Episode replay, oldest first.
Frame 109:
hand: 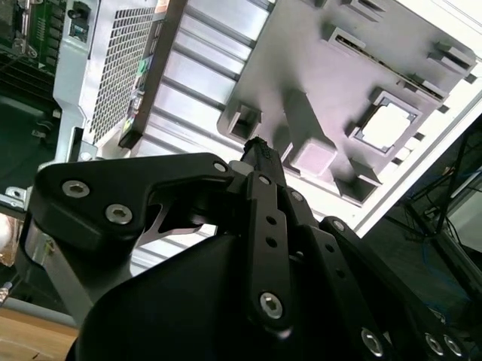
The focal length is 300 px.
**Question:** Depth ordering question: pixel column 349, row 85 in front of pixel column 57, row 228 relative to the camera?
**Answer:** no

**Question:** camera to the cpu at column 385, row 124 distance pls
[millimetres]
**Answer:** 341

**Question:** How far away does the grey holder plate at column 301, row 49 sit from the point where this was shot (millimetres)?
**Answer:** 317

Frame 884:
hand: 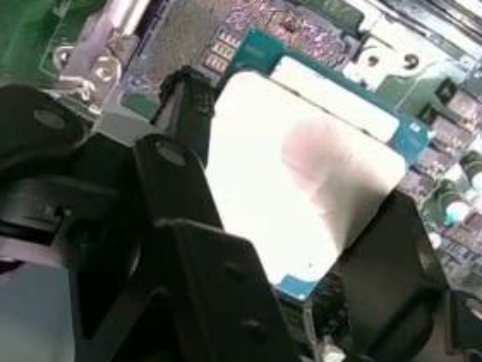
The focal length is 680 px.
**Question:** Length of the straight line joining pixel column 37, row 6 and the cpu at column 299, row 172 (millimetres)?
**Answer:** 111

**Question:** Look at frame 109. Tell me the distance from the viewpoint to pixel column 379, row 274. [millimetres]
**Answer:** 101

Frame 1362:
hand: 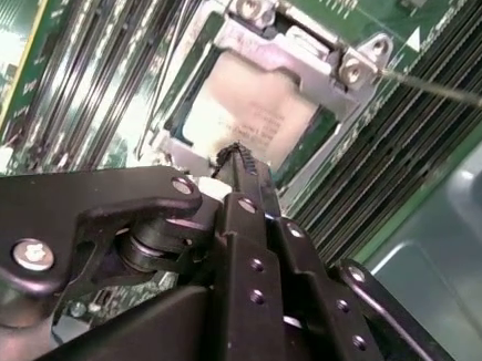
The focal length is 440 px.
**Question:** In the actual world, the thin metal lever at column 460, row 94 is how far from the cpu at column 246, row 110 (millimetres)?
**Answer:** 85

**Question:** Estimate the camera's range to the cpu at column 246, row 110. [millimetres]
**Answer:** 173

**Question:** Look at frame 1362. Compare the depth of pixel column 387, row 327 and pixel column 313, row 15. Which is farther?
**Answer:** pixel column 313, row 15

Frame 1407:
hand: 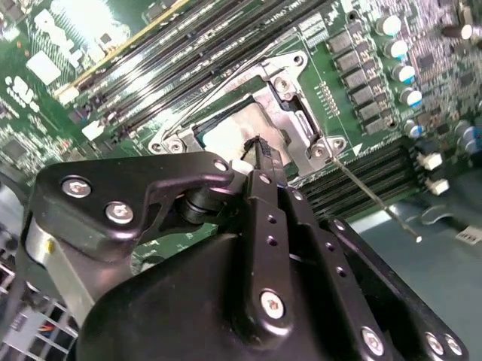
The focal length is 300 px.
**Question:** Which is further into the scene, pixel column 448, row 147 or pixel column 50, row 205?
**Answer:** pixel column 448, row 147

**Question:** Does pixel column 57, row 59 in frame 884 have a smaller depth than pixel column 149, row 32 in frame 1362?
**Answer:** no

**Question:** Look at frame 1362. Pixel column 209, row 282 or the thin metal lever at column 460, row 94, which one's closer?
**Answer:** pixel column 209, row 282

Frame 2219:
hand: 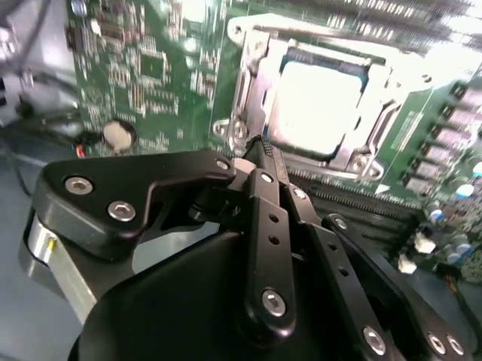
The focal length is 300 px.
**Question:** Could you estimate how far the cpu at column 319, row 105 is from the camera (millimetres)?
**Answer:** 153

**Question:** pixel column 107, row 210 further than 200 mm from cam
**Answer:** no

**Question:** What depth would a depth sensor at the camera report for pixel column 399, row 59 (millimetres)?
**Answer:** 138

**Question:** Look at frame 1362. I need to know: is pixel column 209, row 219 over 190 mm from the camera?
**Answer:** no

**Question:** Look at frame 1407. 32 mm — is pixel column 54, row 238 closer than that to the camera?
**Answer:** no

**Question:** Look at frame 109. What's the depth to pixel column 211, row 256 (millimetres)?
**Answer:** 80

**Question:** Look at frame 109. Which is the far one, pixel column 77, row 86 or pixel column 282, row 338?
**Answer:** pixel column 77, row 86

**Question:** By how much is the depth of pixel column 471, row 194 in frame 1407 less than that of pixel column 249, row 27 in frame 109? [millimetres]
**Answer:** 132

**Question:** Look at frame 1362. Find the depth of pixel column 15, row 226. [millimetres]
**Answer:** 74

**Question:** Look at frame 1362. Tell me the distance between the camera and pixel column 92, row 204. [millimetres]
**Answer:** 90

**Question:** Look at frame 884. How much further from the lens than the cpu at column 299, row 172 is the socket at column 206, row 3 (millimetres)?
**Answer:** 58

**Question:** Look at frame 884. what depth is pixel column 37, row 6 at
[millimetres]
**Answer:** 213

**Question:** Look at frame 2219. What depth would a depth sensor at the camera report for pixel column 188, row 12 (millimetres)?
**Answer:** 150

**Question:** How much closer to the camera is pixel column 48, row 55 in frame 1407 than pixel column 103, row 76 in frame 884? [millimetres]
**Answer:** 63

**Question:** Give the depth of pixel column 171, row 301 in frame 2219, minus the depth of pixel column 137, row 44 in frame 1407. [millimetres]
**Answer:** -86

